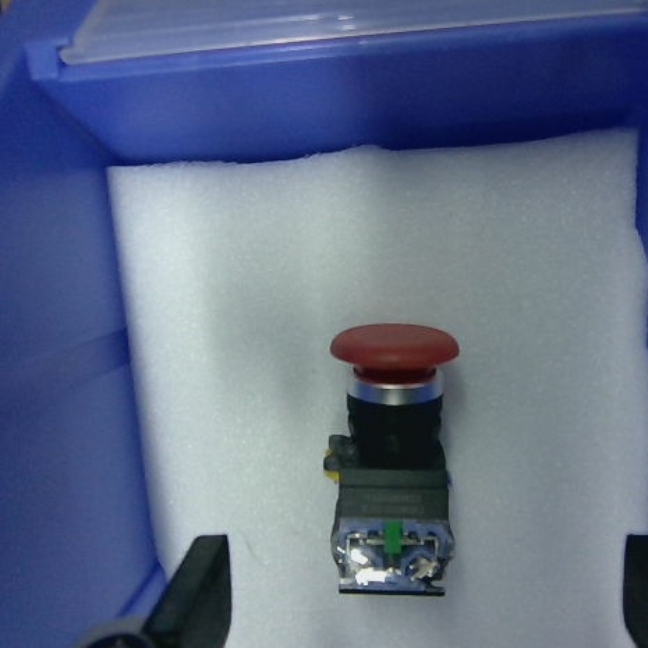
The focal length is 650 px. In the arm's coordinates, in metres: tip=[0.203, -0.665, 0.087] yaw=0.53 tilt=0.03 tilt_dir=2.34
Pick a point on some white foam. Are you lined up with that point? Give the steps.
White foam: at (507, 247)
Where the gripper would land: (426, 503)
Gap right in the image ≈ 0.029 m
Gap up in the image ≈ 0.075 m
Image right, in the arm's axes = (cos(yaw), sin(yaw)) = (cos(0.53), sin(0.53)) = (0.863, 0.506)
Image up, in the arm's axes = (-sin(yaw), cos(yaw)) = (-0.506, 0.863)
Move = gap right × image right + gap up × image up = 0.029 × (0.863, 0.506) + 0.075 × (-0.506, 0.863) = (-0.013, 0.079) m
Target = tip + move = (0.203, -0.665) + (-0.013, 0.079) = (0.190, -0.586) m
Distance to move = √((-0.013)² + 0.079²) = 0.080 m
Lined up (within 0.02 m)? 0.080 ≥ 0.02, so no
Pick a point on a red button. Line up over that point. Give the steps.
Red button: at (386, 351)
Where the gripper would land: (426, 503)
Gap right in the image ≈ -0.010 m
Gap up in the image ≈ 0.046 m
Image right, in the arm's axes = (cos(yaw), sin(yaw)) = (cos(0.53), sin(0.53)) = (0.863, 0.506)
Image up, in the arm's axes = (-sin(yaw), cos(yaw)) = (-0.506, 0.863)
Move = gap right × image right + gap up × image up = -0.010 × (0.863, 0.506) + 0.046 × (-0.506, 0.863) = (-0.032, 0.035) m
Target = tip + move = (0.203, -0.665) + (-0.032, 0.035) = (0.171, -0.630) m
Distance to move = √((-0.032)² + 0.035²) = 0.047 m
Already lined up (within 0.02 m)? 0.047 ≥ 0.02, so no
